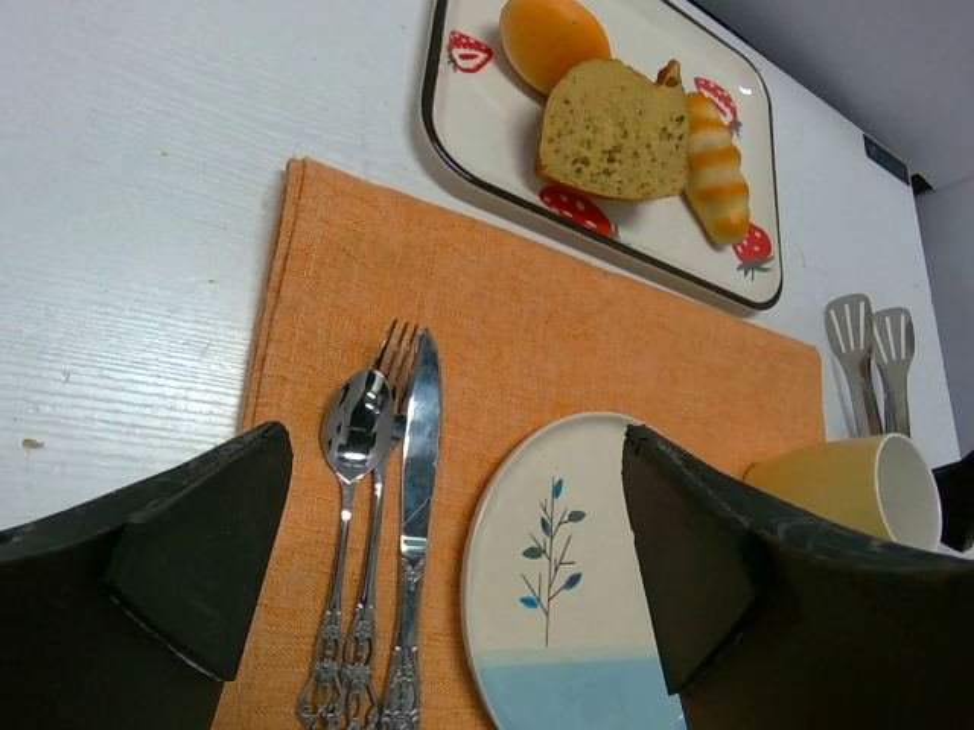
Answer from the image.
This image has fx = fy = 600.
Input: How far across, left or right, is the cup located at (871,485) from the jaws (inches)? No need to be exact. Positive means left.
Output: -10
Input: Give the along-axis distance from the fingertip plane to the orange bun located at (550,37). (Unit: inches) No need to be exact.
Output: 13
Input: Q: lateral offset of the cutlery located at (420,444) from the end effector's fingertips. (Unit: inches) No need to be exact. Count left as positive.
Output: 1
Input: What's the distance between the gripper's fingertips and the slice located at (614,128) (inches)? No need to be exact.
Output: 13
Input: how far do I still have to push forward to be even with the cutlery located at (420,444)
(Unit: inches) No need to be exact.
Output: 3
